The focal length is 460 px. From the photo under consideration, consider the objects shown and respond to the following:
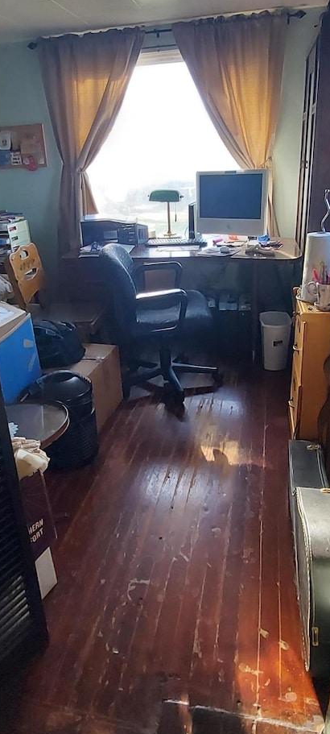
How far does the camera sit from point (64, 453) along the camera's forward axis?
91.6 inches

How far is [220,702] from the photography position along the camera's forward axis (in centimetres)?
139

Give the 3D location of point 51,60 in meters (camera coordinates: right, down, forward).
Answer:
(-0.88, -2.37, 3.42)

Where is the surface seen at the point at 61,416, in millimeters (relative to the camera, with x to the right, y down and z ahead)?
(-426, 199, 1907)

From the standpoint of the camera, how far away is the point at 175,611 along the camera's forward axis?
1656 millimetres

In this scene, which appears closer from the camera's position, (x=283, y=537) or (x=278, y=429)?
(x=283, y=537)

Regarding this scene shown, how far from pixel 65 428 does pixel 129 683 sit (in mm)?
863

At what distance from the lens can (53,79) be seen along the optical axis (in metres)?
3.46

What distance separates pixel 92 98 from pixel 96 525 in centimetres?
317

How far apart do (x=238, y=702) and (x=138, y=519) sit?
0.81 m

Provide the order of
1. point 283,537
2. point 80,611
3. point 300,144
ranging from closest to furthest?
point 80,611
point 283,537
point 300,144

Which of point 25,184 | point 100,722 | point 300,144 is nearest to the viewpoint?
point 100,722

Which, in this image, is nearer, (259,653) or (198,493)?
(259,653)

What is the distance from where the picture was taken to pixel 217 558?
1.87m

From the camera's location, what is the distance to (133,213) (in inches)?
157

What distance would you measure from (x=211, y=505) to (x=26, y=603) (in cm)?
94

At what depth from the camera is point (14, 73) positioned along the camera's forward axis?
360cm

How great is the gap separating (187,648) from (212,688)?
0.45ft

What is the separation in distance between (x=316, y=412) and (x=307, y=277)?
0.65 m

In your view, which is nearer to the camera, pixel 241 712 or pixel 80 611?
pixel 241 712

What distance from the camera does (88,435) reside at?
7.79 feet

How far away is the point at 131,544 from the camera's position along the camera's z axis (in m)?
1.94

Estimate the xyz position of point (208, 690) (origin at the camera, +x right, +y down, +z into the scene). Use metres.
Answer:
(0.12, 0.94, 1.42)
